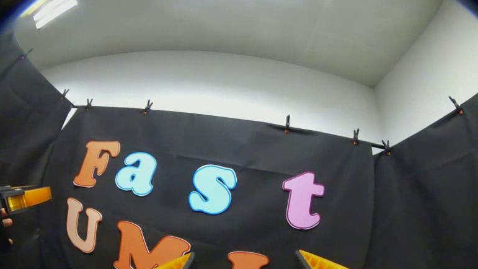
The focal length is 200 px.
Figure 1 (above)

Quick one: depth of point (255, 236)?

0.71m

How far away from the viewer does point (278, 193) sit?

0.82m

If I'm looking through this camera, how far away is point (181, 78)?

2.01m

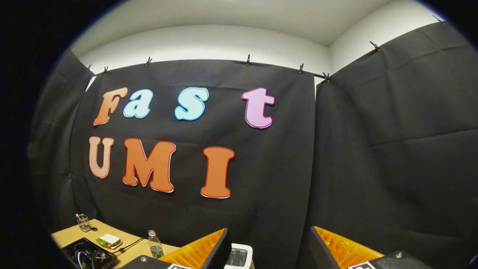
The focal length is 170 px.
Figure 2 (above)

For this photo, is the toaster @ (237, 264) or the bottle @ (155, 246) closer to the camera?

the toaster

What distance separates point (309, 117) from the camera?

1.00m

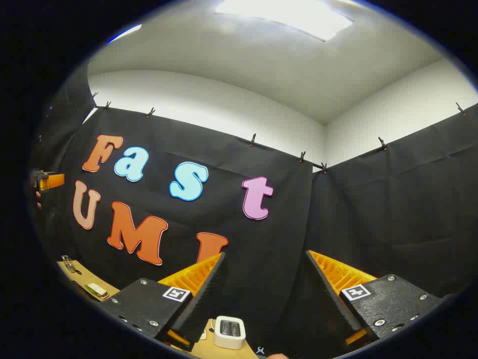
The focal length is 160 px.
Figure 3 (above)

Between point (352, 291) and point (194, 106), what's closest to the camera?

point (352, 291)

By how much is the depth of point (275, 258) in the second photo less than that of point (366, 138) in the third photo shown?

0.57m

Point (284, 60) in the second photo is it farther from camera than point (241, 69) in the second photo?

yes

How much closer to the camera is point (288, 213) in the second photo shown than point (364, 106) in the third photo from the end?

1.17m

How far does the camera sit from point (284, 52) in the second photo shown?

1.92m

